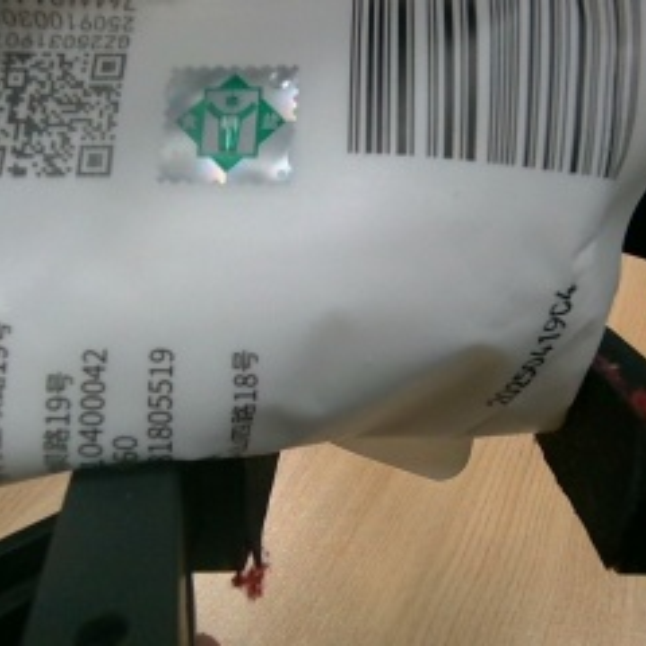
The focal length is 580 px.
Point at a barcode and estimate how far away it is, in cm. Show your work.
Position in the image: (493, 82)
Edge pixels: (351, 88), (633, 88)
Apparent size = 633 - 351 = 282 px
True size ≈ 2.8 cm
Depth = focal length * true size / apparent size = 580 * 2.8 / 282 = 5.8 cm
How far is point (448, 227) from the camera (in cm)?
5.7
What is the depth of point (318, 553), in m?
0.176
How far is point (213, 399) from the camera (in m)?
0.056
